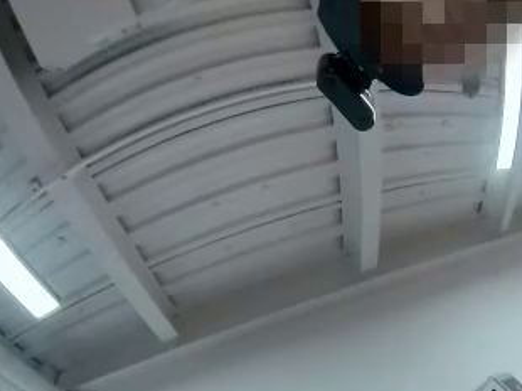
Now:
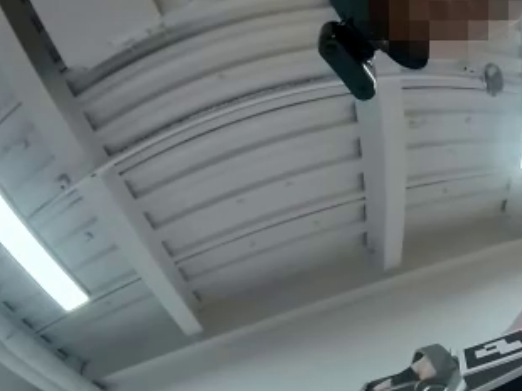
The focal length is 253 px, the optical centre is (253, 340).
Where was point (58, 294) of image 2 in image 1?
[28, 300]
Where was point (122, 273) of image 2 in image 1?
[94, 279]
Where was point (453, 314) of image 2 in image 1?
[430, 315]
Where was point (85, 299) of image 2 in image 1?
[56, 305]
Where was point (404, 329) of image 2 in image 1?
[383, 332]
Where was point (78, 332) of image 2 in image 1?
[51, 340]
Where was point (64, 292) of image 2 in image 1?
[35, 299]
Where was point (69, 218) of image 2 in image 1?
[41, 222]
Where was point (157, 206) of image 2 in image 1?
[130, 209]
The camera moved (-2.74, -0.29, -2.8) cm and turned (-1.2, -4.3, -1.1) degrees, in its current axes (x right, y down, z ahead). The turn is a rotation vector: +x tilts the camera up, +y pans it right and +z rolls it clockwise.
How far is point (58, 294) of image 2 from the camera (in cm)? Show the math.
In image 1: (28, 300)
Lens distortion: too large to triangulate
Depth ≈ 112.8 cm
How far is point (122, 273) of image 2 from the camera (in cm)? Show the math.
In image 1: (94, 279)
Lens distortion: too large to triangulate
Depth ≈ 169.5 cm
